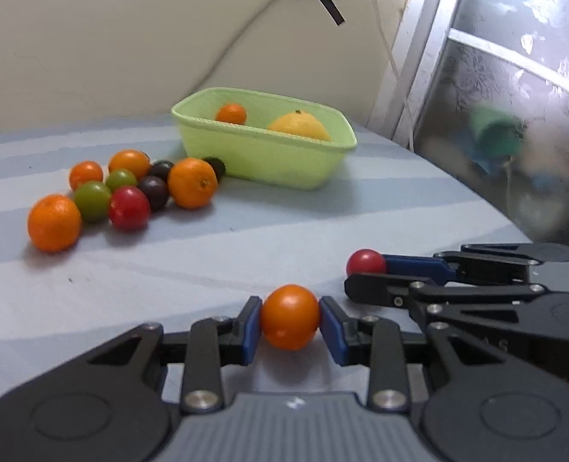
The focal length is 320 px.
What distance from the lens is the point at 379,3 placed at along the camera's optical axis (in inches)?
19.13

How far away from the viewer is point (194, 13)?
37.0 centimetres

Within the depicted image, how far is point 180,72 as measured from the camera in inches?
16.57

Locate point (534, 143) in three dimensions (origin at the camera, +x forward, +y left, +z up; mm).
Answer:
(419, -437, 155)

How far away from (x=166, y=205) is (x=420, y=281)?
0.610 feet

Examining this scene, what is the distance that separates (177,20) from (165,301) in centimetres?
40.4

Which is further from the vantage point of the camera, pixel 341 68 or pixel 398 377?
pixel 341 68

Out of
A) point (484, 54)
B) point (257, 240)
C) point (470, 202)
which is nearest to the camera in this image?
point (257, 240)

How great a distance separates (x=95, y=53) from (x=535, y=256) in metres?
0.524

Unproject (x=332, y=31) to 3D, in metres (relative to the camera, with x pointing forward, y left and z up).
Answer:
(0.491, -0.084, 0.360)

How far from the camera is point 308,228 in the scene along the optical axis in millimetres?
251

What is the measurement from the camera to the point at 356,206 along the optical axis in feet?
0.973

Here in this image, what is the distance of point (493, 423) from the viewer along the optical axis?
0.044 m

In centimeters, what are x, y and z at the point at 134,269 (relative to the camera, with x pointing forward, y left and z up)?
(17.7, 9.1, -2.3)

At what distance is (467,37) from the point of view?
46.5 cm

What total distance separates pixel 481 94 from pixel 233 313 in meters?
0.594

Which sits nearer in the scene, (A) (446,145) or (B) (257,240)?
(B) (257,240)

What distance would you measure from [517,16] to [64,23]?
73.0cm

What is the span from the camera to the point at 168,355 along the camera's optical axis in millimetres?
91

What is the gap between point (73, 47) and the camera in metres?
0.310

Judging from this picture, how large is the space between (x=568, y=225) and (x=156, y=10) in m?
0.742

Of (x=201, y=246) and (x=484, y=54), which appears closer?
(x=201, y=246)

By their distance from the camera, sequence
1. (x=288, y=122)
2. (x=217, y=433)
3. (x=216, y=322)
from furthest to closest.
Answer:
(x=288, y=122) → (x=216, y=322) → (x=217, y=433)
